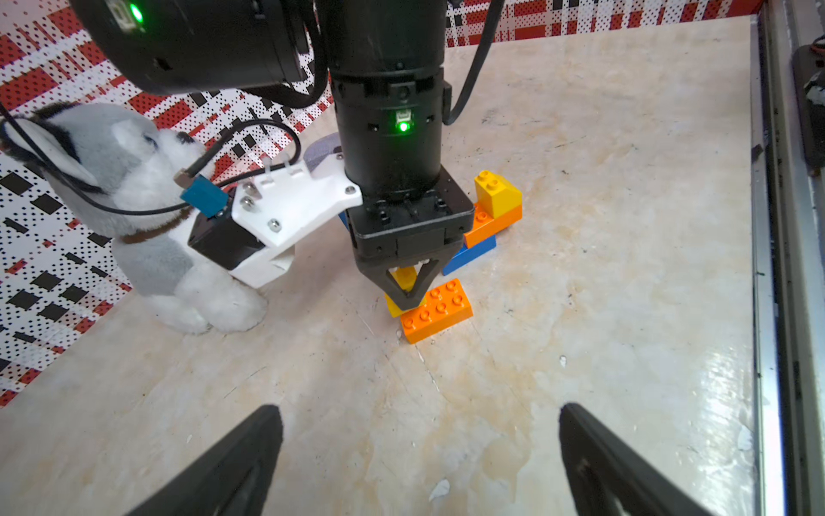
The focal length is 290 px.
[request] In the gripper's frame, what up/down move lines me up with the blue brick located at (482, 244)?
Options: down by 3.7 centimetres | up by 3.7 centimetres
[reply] down by 3.7 centimetres
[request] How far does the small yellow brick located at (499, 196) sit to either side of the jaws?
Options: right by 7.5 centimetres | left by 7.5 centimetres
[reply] right by 7.5 centimetres
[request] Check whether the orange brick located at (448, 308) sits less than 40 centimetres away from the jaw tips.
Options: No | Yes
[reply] Yes
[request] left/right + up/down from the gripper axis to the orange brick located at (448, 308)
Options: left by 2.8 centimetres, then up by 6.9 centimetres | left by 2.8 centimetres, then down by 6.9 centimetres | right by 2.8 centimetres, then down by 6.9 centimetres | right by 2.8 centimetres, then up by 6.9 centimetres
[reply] right by 2.8 centimetres, then down by 6.9 centimetres
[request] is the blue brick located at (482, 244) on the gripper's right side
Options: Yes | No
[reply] Yes
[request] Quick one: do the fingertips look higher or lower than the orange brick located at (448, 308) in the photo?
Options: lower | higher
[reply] lower
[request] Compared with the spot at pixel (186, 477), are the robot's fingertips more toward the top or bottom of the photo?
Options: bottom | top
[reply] top
